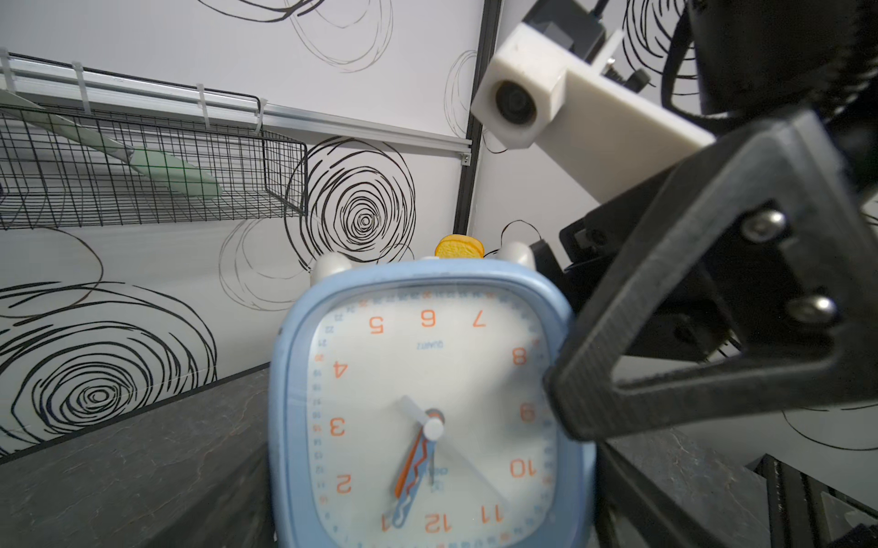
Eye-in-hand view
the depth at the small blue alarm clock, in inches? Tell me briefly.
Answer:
Roughly 3.3 in.
